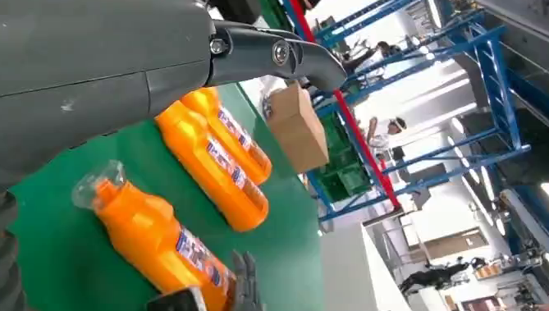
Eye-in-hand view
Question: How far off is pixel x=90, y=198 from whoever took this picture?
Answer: 35.4 centimetres.

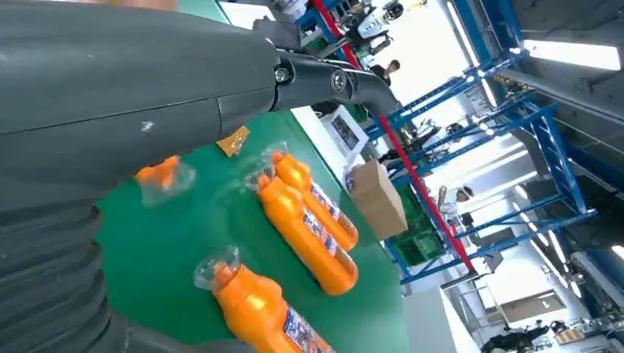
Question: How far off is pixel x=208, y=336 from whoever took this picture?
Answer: 36.2 centimetres.

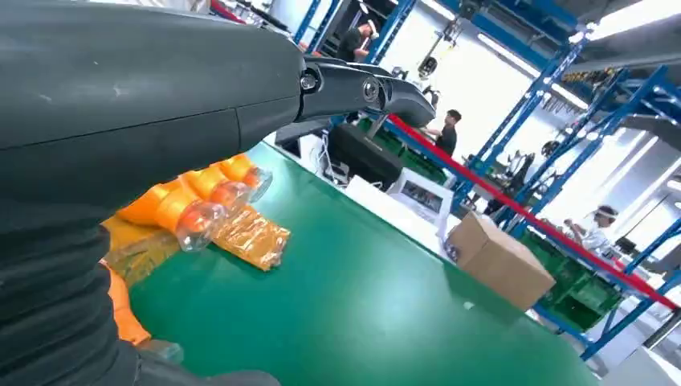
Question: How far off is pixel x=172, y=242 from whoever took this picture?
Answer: 40.1 centimetres.

